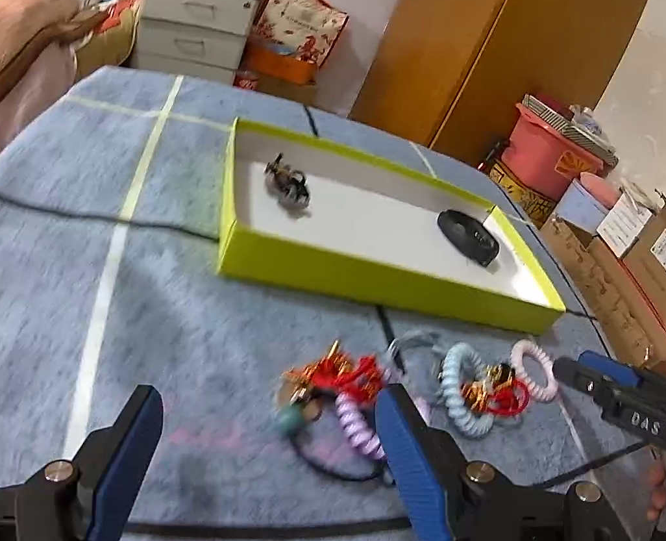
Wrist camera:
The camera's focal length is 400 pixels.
> Along the viewing direction, how far away is the spot at (518, 280)? Give it in meters. Number only.
0.35
> What's the range from the camera to the spot at (322, 204)? Give it in meters. Number only.
0.31
> Is the spot at (572, 446) or the spot at (376, 504) the nearer one?
spot at (376, 504)
> The spot at (124, 91) to the spot at (376, 504), how far? Give it in meters. Number only.
0.40
> how far apart the spot at (322, 204) and the spot at (106, 105)
Give it in meters. Number only.
0.22
